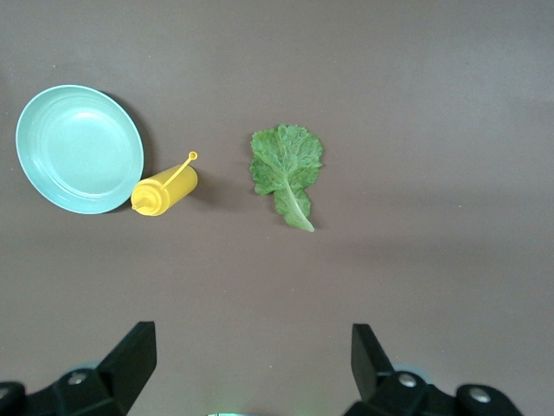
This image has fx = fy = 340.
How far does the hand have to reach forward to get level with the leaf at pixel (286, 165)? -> About 36.5 centimeters.
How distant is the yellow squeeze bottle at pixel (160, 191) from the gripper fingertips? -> It's 28.6 centimeters.
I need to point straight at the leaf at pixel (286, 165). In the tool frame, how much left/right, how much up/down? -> Move the gripper 2.5 centimeters right and 8.6 centimeters up.
